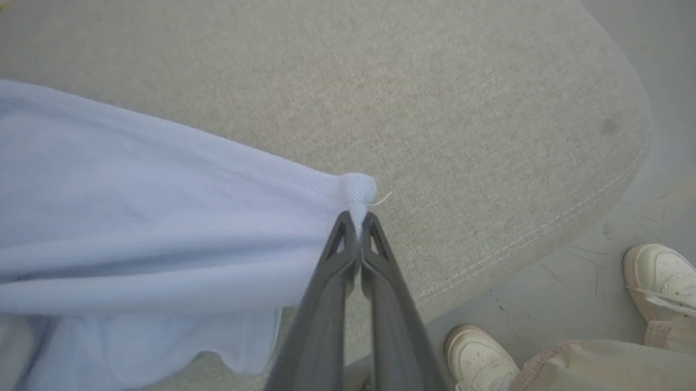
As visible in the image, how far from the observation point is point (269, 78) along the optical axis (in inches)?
7.40

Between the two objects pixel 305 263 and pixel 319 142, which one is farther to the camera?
pixel 319 142

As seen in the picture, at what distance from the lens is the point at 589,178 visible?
0.549 feet

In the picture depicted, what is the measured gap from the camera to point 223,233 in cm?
15.1

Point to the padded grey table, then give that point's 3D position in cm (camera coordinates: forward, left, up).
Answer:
[435,108], at (17.7, -5.7, 5.7)

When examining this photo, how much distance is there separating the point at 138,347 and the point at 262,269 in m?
0.094

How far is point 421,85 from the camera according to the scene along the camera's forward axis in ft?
0.592

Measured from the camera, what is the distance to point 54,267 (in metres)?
0.155

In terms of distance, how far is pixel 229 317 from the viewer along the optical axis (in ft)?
0.499

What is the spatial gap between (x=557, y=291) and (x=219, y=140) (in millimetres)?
643

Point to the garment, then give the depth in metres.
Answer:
(163,216), 0.161 metres

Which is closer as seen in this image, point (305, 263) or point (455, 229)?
point (305, 263)

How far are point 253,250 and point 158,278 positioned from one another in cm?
5.3

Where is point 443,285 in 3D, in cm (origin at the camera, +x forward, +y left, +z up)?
(16.1, -5.7, -5.4)

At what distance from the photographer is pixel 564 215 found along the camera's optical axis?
6.40 inches

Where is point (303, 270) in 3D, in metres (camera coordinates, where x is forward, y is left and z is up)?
(0.138, 0.023, -0.039)

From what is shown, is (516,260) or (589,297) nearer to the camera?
(516,260)

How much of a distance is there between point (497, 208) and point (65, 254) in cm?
26.5

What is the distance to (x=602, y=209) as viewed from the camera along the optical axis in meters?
0.168
